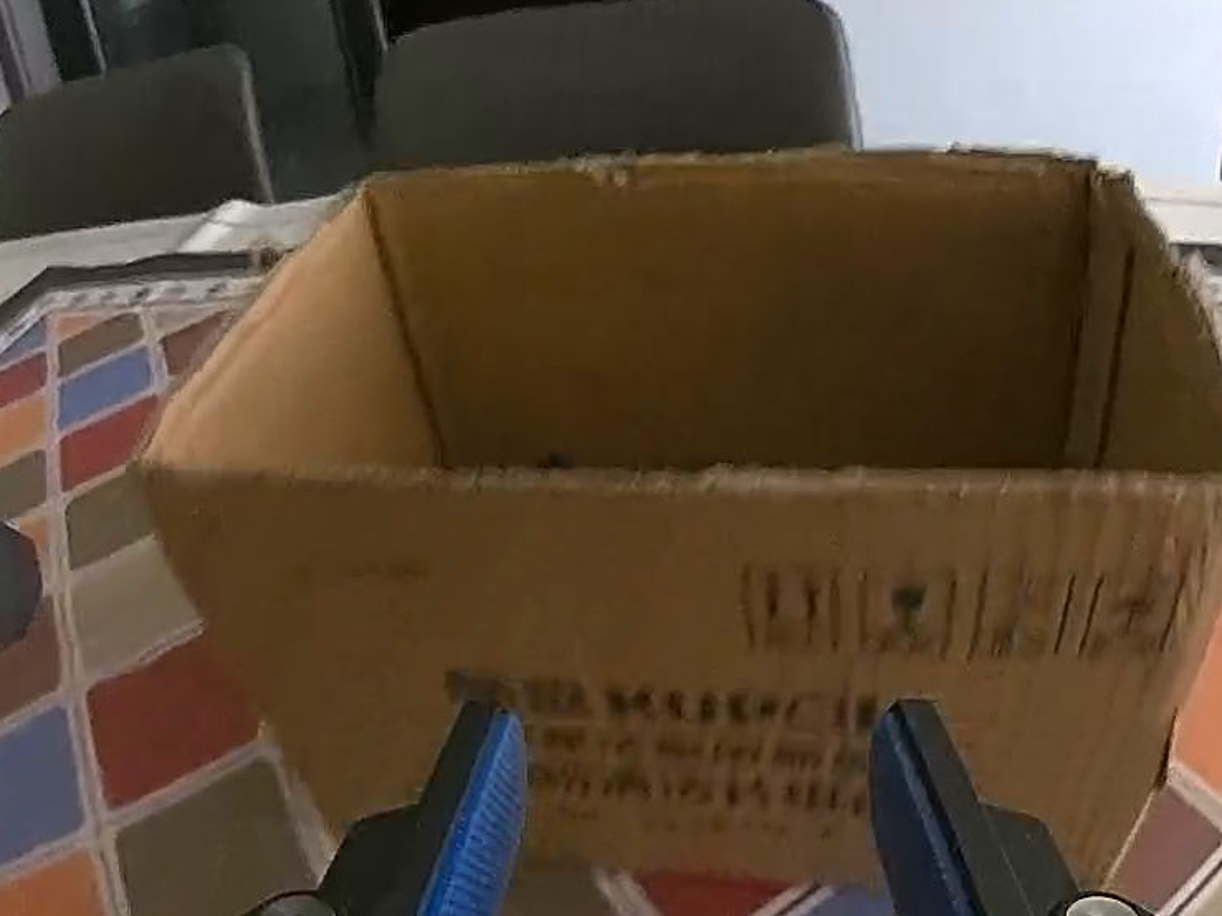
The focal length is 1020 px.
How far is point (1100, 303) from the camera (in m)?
0.278
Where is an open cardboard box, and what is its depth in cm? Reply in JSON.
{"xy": [733, 539], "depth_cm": 17.7}
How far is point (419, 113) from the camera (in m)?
0.731
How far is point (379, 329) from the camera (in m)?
0.321
